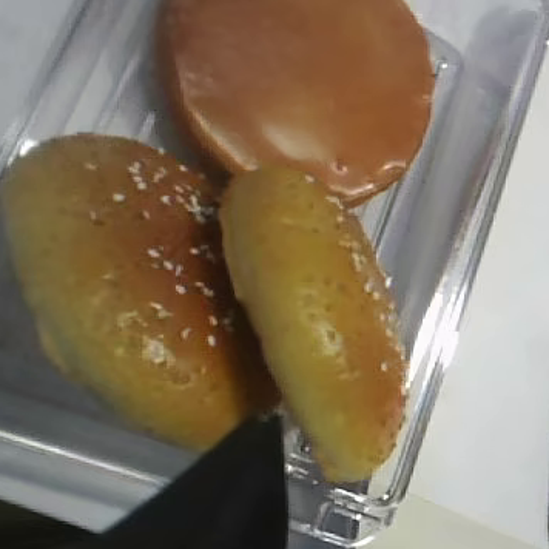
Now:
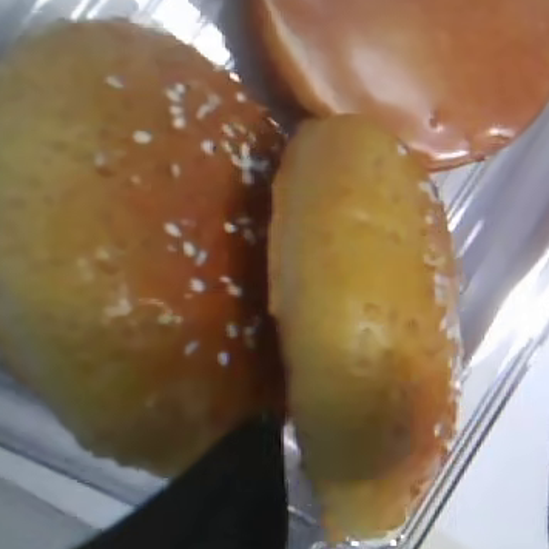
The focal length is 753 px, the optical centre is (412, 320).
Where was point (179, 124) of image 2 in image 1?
[142, 186]
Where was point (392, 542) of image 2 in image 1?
[384, 495]
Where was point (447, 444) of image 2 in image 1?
[401, 387]
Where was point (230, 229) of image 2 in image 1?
[195, 252]
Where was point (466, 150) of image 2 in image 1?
[370, 183]
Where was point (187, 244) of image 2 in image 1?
[166, 262]
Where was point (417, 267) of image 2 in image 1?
[336, 249]
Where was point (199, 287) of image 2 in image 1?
[182, 290]
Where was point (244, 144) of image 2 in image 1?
[192, 196]
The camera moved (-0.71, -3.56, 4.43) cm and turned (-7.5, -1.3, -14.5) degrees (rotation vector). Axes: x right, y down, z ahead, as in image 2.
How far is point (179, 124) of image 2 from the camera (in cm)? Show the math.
Match in image 1: (142, 186)
Lens distortion: small
With the camera's turn undone = (142, 186) rotated by (7.5, 1.3, 14.5) degrees = (207, 19)
Disparity in y = 19 - 124 = -105 px
Pixels from centre = 19 - 320 = -301 px
Depth = (focal length · move down - pixels from centre · move ahead) / disparity = (753 · (-3.56) - (-301) · 4.43) / (-105) = (-2680.68 - (-1333.43)) / (-105) = -1347.25 / (-105) = 12.8 cm
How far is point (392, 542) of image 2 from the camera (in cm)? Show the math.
Match in image 1: (384, 495)
Lens distortion: small
With the camera's turn undone = (384, 495) rotated by (7.5, 1.3, 14.5) degrees = (372, 384)
Disparity in y = 384 - 542 = -158 px
Pixels from centre = 384 - 320 = 64 px
Depth = (focal length · move down - pixels from centre · move ahead) / disparity = (753 · (-3.56) - 64 · 4.43) / (-158) = (-2680.68 - 283.52) / (-158) = -2964.2 / (-158) = 18.8 cm
